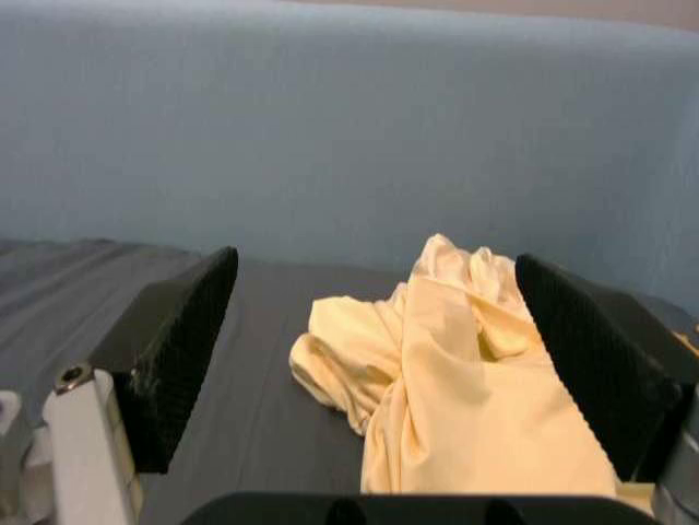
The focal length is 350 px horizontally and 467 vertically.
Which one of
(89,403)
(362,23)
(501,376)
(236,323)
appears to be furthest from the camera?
(362,23)

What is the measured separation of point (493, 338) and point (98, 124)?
0.762m

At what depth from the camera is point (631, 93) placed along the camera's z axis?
645 millimetres

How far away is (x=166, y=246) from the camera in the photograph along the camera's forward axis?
749mm

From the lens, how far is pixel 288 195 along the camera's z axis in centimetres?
71.5

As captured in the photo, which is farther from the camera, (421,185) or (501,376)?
(421,185)

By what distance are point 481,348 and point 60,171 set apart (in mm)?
826

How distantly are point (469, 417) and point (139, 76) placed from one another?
2.326 ft

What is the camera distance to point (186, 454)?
0.350 meters

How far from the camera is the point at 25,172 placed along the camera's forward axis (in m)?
0.717

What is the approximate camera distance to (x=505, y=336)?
1.476ft

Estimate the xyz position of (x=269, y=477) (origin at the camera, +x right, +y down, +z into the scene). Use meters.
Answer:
(-0.074, 0.152, 0.340)

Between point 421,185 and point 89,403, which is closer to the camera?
point 89,403

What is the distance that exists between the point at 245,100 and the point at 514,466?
61.5 centimetres

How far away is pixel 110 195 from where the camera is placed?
0.727m

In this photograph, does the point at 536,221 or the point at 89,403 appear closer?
the point at 89,403

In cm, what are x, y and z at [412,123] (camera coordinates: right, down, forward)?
(12.5, -20.1, 67.1)

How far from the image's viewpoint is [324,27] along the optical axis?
63.7cm

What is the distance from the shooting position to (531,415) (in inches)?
13.53

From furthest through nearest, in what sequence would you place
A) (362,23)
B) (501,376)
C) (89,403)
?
(362,23) → (501,376) → (89,403)

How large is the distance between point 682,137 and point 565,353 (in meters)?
0.821

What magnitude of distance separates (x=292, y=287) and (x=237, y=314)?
11.1 cm

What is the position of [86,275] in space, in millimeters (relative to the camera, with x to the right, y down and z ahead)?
(-431, 12, 587)
